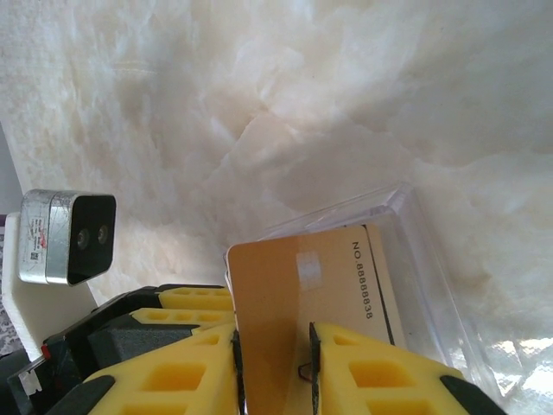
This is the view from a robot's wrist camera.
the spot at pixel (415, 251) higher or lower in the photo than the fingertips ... higher
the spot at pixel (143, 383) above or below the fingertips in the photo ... below
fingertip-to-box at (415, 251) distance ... 8 centimeters
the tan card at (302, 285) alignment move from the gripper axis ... right 1 centimeter and up 1 centimeter
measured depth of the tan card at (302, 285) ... 10 centimeters
